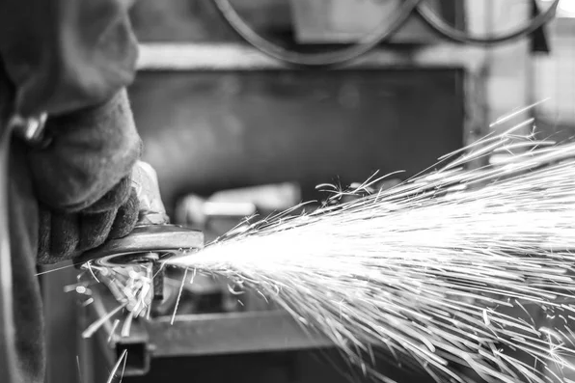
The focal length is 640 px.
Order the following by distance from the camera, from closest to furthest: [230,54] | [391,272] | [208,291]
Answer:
[391,272]
[208,291]
[230,54]

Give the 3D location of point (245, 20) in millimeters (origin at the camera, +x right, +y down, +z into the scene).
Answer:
(-159, -648, 2433)

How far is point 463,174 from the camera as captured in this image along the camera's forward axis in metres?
1.53

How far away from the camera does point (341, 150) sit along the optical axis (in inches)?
104

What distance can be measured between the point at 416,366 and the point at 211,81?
1.30 meters

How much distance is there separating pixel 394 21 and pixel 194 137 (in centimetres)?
88

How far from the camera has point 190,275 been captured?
2.19 m

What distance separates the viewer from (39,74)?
0.72 m

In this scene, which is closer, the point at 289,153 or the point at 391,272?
the point at 391,272

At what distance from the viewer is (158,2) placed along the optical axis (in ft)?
7.79

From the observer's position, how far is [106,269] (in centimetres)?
116

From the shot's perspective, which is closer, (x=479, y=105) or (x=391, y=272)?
(x=391, y=272)

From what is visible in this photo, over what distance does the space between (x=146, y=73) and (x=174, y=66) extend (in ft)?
0.37

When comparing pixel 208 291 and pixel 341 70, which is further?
pixel 341 70

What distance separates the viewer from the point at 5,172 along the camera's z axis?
0.76 m

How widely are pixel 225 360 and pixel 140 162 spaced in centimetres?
98

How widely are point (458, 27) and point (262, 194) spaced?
1055 mm

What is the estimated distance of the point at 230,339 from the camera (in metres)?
1.76

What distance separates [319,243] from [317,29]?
4.19ft

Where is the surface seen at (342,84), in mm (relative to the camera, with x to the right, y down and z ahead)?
(219, -431, 2579)

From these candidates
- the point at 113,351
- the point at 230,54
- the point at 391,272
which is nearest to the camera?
the point at 391,272

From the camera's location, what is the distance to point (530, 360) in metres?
1.79

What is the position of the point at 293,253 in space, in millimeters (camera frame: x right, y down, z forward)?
(13, 129, 1338)
